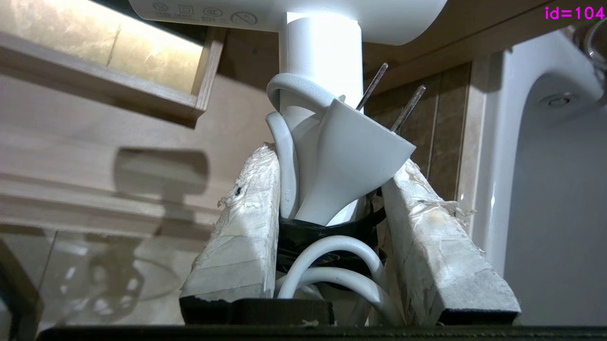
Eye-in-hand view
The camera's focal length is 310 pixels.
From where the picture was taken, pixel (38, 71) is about 44.5 cm away.
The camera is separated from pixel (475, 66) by 51.8 cm.
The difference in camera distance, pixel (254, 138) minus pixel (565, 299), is -19.4 cm.
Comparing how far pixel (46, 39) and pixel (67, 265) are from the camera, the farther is pixel (67, 265).
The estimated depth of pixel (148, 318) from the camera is 74.0 cm.
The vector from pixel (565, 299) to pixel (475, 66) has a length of 77.3 cm.
